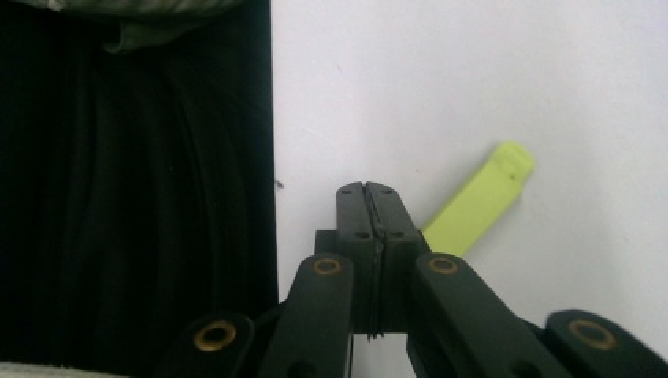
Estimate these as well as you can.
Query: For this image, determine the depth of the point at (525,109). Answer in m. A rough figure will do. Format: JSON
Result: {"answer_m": 0.12}
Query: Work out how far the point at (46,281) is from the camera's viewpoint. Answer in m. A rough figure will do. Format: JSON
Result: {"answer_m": 0.12}
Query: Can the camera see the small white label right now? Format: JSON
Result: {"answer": false}
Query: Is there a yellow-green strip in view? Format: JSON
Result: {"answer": true}
